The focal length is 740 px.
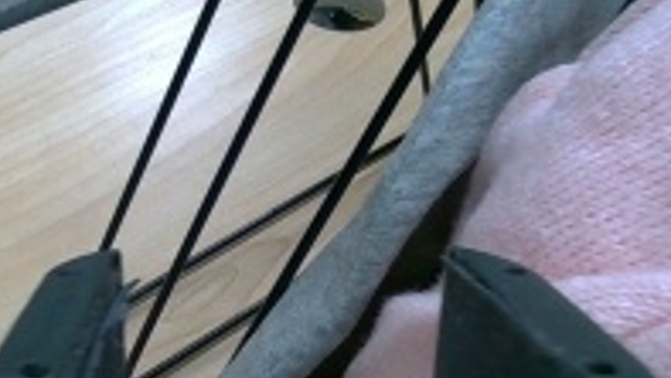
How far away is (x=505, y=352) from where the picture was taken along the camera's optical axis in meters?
0.08

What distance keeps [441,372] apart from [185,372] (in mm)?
163

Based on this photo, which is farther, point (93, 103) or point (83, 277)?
point (93, 103)

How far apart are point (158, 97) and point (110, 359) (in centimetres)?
26.7

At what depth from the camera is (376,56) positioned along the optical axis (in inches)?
15.21

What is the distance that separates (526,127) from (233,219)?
0.18 metres

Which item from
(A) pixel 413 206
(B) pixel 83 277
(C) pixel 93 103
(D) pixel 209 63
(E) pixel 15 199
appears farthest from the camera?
(D) pixel 209 63

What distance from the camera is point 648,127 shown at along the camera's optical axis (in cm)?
11.1

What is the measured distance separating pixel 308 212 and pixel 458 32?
0.511 ft

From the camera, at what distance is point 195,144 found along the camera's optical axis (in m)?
0.32

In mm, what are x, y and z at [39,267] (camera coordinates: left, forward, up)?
(112, 264, -29)

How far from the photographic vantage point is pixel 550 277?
3.75 inches

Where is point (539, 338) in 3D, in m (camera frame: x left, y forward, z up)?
(-0.020, 0.077, -0.015)

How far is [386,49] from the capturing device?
0.39 m

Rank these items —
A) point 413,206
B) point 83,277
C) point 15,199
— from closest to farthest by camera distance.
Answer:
point 83,277 < point 413,206 < point 15,199

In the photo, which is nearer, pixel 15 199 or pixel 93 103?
pixel 15 199

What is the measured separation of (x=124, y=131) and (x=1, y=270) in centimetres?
8.9

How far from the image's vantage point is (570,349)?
0.07m

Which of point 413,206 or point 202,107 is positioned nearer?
point 413,206

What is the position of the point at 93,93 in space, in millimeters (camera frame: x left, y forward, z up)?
(112, 336, 45)

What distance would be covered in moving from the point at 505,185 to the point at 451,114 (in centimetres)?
3.2

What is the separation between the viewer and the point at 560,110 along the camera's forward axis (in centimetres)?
12.2

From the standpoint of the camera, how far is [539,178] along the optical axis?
11.4 cm
